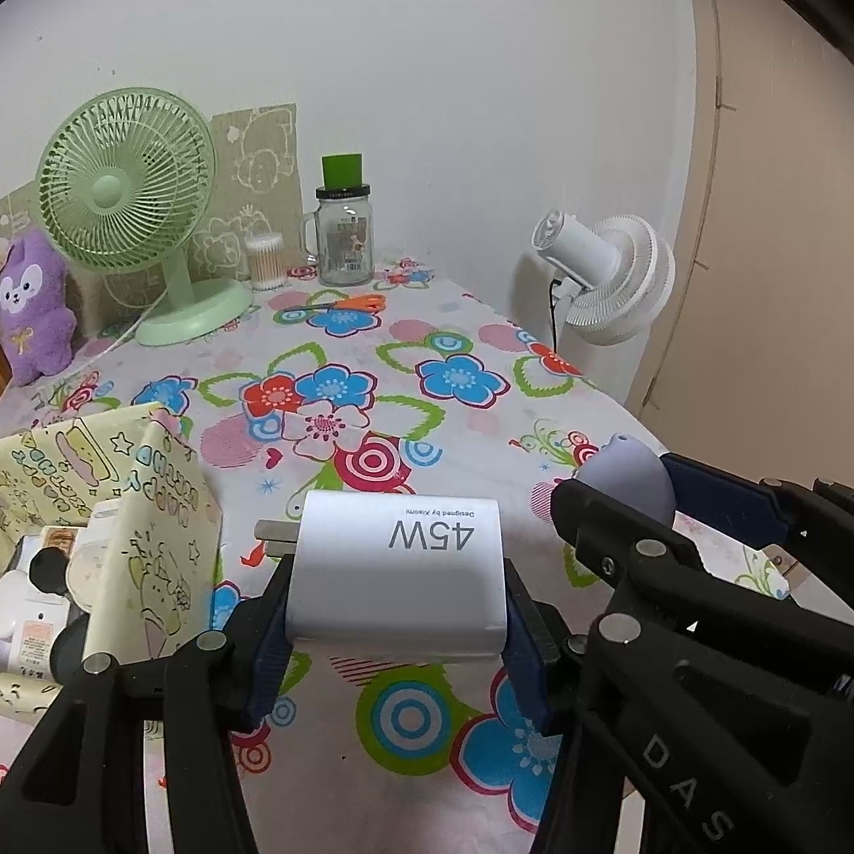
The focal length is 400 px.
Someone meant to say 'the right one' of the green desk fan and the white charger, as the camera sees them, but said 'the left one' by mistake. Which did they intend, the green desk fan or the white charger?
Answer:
The white charger.
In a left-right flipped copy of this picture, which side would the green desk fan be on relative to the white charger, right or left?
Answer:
Right.
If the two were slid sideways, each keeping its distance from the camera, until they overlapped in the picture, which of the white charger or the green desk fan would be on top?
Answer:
The white charger.
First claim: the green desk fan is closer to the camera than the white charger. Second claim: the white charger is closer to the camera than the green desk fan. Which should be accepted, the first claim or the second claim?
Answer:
The second claim.
